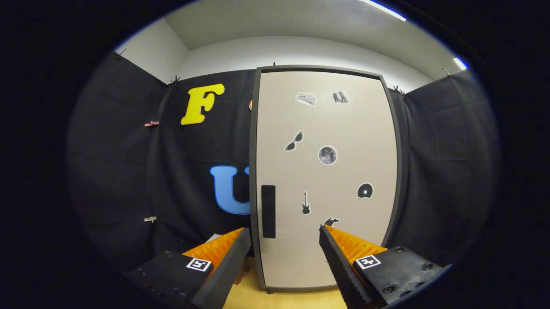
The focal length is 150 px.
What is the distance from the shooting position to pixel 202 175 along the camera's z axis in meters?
0.84

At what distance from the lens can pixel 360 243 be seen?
8.4 cm

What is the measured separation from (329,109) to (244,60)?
1123 millimetres

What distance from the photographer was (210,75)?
37.30 inches

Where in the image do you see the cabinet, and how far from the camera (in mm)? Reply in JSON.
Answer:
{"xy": [324, 176], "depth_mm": 312}

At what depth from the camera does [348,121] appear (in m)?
0.32

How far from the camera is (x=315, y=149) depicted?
0.32 metres

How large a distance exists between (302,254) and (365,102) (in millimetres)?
484

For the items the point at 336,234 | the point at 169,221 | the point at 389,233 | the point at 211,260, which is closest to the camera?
the point at 211,260

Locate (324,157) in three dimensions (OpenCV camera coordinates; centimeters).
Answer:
(10.8, 0.7, 31.7)

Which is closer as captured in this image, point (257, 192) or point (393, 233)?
point (257, 192)

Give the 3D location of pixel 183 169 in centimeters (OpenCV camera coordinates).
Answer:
(-59.8, 9.7, 84.3)

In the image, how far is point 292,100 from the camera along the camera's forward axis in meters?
0.34

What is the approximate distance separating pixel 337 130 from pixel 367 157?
10.2cm

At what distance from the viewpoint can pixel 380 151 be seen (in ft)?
0.98

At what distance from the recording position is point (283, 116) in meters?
0.34

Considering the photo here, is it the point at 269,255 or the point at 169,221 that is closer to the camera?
the point at 269,255

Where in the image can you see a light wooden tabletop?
(281, 305)

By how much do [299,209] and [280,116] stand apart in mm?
246
